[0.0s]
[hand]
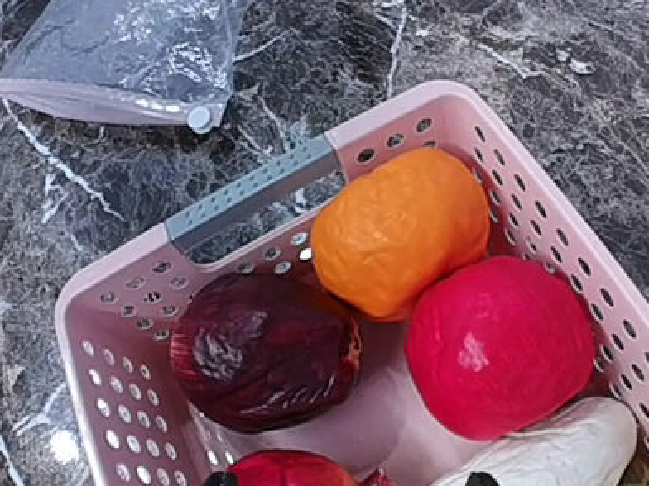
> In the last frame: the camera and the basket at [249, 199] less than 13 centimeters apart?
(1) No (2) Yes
(1) No
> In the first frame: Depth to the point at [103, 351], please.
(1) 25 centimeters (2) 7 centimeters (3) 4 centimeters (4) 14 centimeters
(1) 25 centimeters
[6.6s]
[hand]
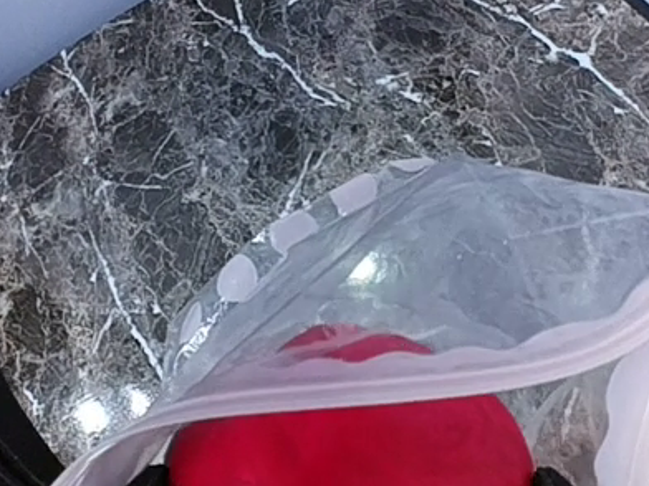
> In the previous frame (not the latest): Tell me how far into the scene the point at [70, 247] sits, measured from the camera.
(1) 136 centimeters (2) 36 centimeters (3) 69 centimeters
(2) 36 centimeters
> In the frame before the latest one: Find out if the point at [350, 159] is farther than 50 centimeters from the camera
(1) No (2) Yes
(1) No
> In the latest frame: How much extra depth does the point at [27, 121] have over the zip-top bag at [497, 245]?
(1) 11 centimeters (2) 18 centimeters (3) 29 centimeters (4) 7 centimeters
(2) 18 centimeters
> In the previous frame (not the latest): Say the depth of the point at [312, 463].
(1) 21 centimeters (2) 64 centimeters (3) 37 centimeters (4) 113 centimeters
(1) 21 centimeters
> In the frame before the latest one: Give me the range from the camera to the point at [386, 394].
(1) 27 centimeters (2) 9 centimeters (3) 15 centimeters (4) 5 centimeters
(1) 27 centimeters
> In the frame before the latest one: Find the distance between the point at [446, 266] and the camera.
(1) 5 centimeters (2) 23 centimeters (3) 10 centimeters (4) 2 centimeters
(2) 23 centimeters
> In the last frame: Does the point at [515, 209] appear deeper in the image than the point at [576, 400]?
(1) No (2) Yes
(2) Yes
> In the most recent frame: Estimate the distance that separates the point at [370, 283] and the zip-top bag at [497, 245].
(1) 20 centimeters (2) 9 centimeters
(2) 9 centimeters
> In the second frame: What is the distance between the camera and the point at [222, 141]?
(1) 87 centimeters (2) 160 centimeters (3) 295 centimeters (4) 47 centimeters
(4) 47 centimeters
